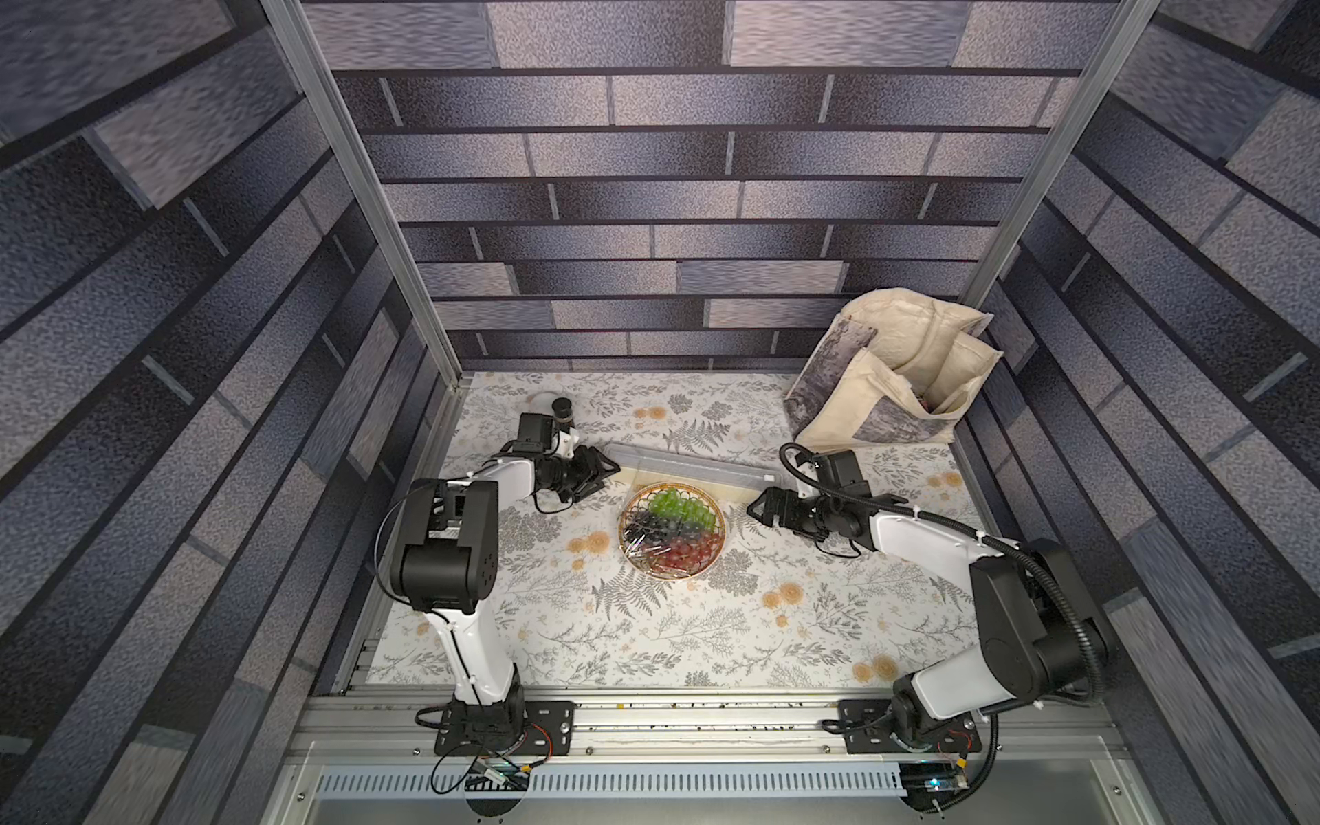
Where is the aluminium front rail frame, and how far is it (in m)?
(756, 759), 0.744 m
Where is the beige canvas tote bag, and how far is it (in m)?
(895, 367), 1.091 m
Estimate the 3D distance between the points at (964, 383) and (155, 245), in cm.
112.3
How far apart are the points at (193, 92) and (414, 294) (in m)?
0.496
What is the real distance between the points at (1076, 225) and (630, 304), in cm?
82.3
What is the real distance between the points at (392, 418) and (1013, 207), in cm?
126.7
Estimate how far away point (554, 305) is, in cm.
112.0
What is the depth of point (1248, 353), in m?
0.575
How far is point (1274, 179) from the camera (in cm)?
54.8
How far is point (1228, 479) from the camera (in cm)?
60.0
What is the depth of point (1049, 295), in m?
0.883
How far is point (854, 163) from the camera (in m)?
0.899
